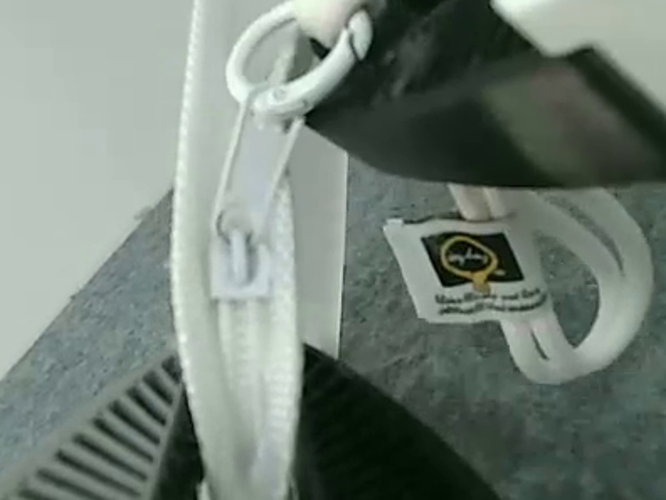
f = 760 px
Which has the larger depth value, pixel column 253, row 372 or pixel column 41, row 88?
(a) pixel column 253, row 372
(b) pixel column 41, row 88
b
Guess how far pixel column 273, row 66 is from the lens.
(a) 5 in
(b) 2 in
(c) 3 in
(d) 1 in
a
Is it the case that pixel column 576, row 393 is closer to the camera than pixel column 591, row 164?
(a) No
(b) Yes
a
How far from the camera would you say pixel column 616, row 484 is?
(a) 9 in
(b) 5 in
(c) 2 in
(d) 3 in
a
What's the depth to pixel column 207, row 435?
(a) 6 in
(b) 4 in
b
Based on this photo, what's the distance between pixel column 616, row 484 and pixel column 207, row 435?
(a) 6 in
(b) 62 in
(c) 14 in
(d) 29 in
a
